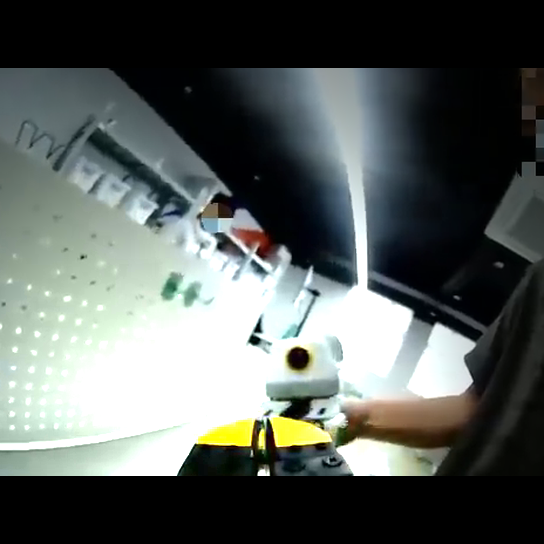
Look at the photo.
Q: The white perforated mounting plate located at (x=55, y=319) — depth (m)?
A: Depth: 0.20 m.
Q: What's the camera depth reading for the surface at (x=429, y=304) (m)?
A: 4.31 m from the camera.
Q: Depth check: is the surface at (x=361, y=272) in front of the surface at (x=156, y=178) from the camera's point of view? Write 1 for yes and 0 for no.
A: 0
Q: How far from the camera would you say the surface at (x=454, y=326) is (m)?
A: Maybe 4.30 m.
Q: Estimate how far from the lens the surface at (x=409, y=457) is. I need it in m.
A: 2.50 m, roughly.
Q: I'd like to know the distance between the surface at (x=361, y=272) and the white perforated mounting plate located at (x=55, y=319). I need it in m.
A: It comes to 4.88 m.
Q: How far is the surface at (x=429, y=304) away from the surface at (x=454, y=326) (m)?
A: ~0.94 m
